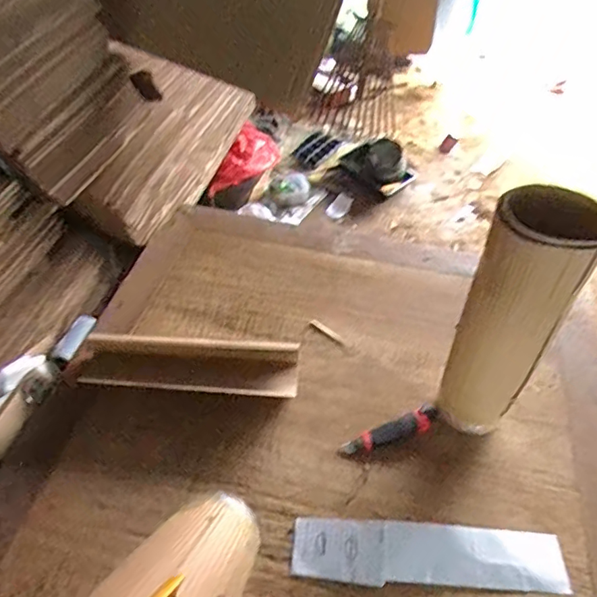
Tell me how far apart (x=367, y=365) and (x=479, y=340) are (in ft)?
0.959

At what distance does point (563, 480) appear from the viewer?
2.572ft

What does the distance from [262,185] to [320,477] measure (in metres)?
1.431

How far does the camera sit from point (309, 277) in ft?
3.508

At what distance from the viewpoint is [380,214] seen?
2053mm

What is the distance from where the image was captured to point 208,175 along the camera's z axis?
4.531ft

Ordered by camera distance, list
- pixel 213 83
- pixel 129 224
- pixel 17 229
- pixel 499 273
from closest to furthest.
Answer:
pixel 499 273 < pixel 17 229 < pixel 129 224 < pixel 213 83

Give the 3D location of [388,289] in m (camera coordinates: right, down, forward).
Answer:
(0.192, -0.019, 1.056)

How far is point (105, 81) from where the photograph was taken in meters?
0.926

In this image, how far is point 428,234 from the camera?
2.000m

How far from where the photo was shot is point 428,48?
92.47 inches

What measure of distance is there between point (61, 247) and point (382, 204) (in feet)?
4.677

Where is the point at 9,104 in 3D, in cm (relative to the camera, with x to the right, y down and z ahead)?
(-42.6, -28.5, 72.8)

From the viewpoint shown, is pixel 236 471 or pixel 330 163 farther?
pixel 330 163

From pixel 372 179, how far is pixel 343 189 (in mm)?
129

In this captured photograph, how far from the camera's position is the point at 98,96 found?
0.915 metres

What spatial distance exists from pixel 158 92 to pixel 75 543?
33.83 inches

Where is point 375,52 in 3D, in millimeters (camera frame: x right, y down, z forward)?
(325, -1038, 2102)

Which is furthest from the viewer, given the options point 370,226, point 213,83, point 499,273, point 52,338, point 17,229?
point 370,226

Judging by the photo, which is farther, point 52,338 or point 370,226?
point 370,226

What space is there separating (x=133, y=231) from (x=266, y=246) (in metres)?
0.288

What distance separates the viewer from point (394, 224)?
2.024 m
